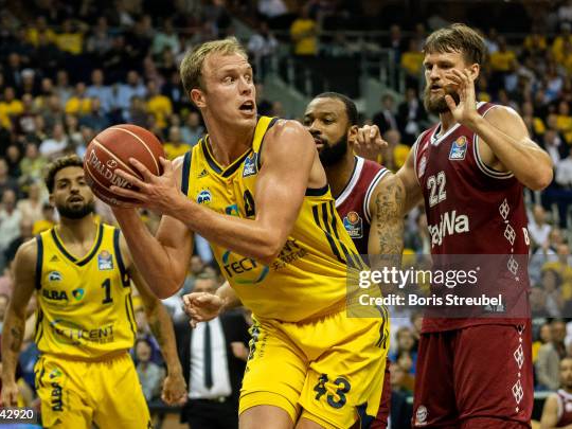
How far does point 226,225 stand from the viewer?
453cm

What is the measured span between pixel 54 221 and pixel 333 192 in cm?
819

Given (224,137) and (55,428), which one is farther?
(55,428)

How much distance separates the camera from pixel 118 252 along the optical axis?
25.3ft

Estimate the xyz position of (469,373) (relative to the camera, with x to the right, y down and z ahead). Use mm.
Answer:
(964, 833, 5619)

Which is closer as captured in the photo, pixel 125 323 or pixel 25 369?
pixel 125 323

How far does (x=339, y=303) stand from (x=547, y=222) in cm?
1273

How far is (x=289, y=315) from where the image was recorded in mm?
5152

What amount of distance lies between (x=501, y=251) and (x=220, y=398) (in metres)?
4.61

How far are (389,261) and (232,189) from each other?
143cm

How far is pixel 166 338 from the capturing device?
7.74m

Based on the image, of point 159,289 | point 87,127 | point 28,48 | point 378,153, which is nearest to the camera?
point 159,289

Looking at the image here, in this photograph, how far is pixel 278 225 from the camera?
4.68 m

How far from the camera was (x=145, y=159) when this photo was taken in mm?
4556

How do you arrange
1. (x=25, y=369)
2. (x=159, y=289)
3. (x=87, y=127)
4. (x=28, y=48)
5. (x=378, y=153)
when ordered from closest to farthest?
(x=159, y=289) → (x=378, y=153) → (x=25, y=369) → (x=87, y=127) → (x=28, y=48)

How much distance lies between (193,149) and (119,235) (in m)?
2.62

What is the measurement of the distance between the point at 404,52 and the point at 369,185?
16.8 meters

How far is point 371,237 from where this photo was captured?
629cm

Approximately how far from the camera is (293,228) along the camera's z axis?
5.07 metres

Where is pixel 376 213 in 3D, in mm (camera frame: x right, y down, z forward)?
(533, -6, 6308)

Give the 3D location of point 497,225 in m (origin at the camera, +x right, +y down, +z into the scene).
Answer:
(1.14, 0.06, 5.78)

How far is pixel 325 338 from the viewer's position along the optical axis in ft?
16.7

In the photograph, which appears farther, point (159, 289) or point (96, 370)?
point (96, 370)
